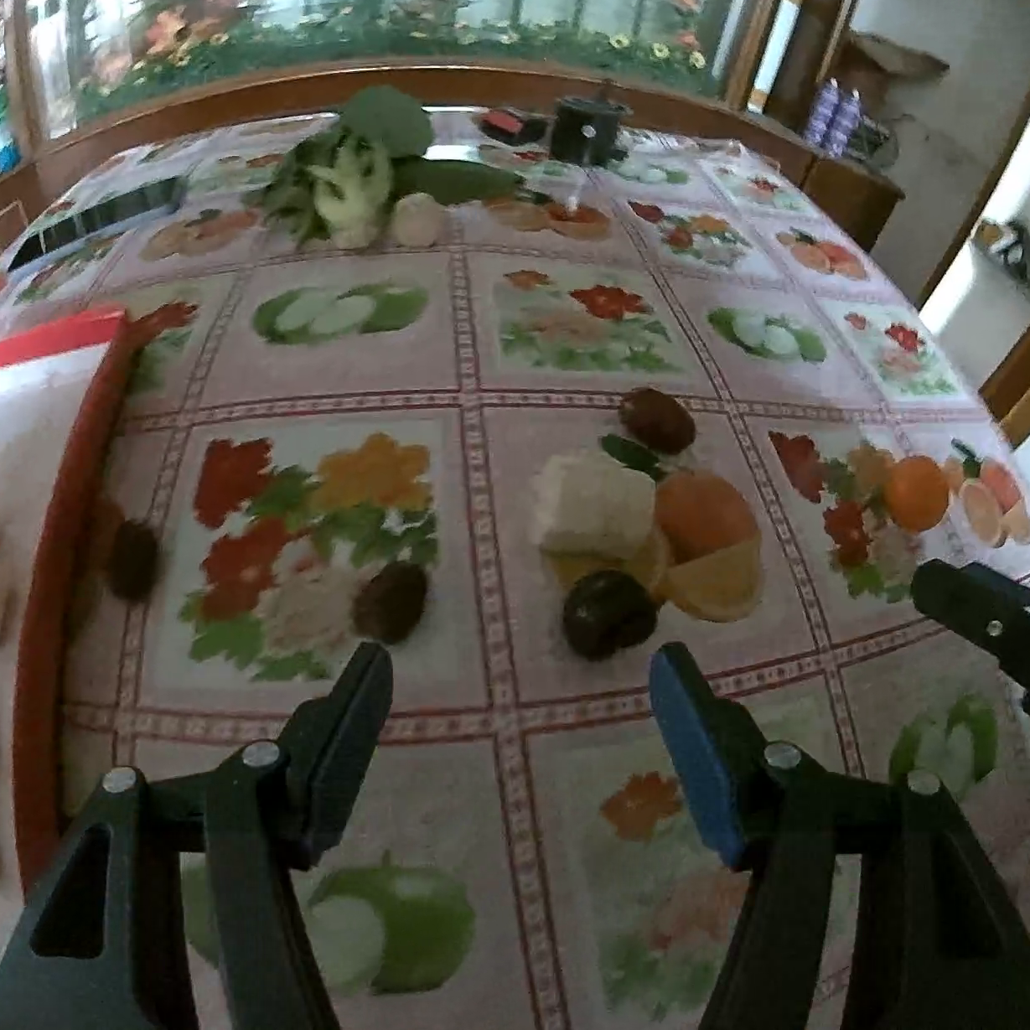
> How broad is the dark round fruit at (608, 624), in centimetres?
2.8 cm
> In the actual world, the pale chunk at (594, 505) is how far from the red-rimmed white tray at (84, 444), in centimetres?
18.5 cm
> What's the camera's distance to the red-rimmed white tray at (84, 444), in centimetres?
13.8 cm
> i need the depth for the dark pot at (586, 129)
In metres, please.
0.348 m
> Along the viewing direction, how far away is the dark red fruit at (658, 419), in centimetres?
19.2 cm
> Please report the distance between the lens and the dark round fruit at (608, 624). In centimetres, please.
14.3 cm
